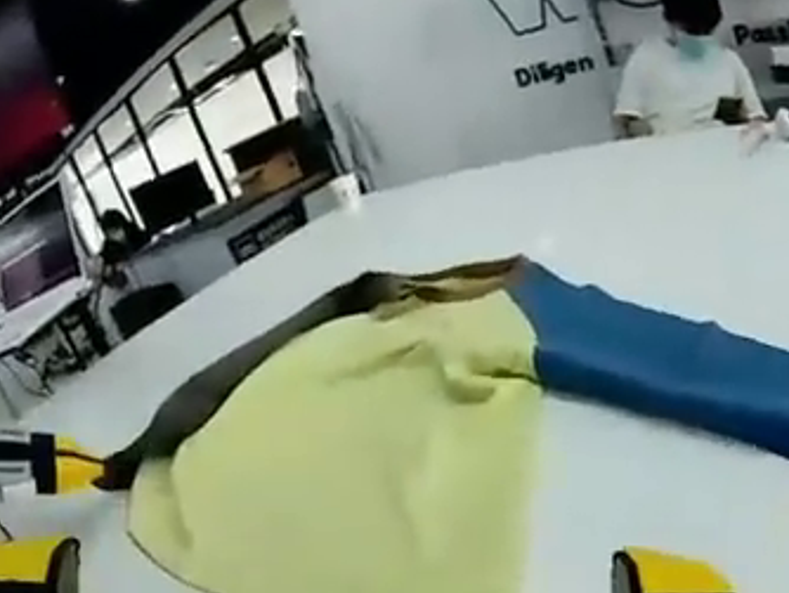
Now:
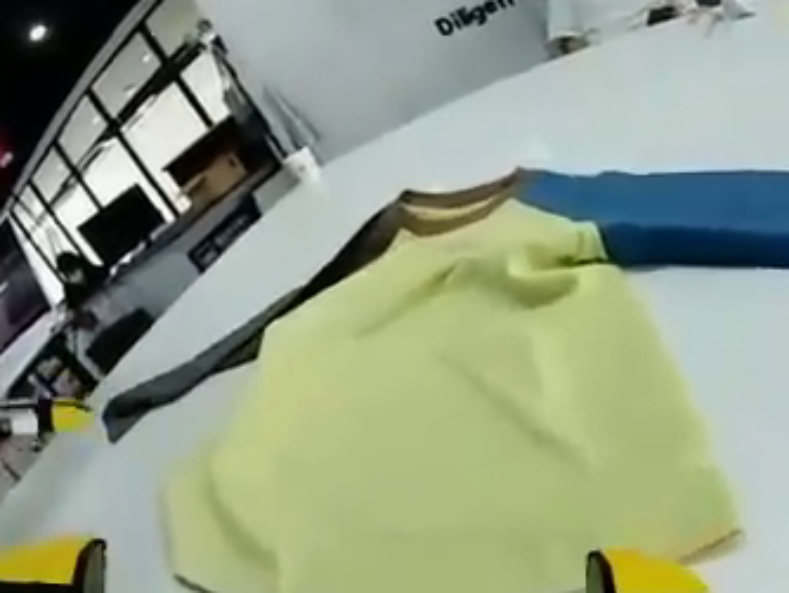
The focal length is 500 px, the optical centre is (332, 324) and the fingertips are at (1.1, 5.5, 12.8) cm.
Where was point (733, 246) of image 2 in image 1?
[657, 401]
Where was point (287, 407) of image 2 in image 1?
[247, 430]
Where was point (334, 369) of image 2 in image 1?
[293, 407]
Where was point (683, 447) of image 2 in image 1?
[496, 562]
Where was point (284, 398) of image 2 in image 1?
[248, 421]
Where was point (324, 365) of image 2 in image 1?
[288, 401]
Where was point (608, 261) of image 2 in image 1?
[536, 381]
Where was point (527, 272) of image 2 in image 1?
[459, 374]
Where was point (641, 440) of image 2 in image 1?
[472, 547]
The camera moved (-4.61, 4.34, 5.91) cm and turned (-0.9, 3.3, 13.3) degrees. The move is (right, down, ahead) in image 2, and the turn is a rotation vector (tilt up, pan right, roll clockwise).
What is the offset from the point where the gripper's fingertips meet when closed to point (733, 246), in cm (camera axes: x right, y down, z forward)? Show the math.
Match in image 1: (657, 401)
Lens distortion: too large to triangulate
Depth by eye ≈ 20.9 cm
Right of the camera ≈ 22.2 cm
Down from the camera ≈ -4.3 cm
Offset = (right, down, depth) - fingertips = (22.2, -4.3, 20.9) - (1.1, 5.5, 12.8) = (21.1, -9.8, 8.1) cm
Between the fingers? no
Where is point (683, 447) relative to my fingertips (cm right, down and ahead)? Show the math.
Match in image 1: (496, 562)
Lens distortion: too large to triangulate
Depth by eye ≈ 16.1 cm
Right of the camera ≈ 14.2 cm
Down from the camera ≈ 5.0 cm
Offset = (right, down, depth) - fingertips = (14.2, 5.0, 16.1) - (1.1, 5.5, 12.8) = (13.1, -0.5, 3.3) cm
Between the fingers? no
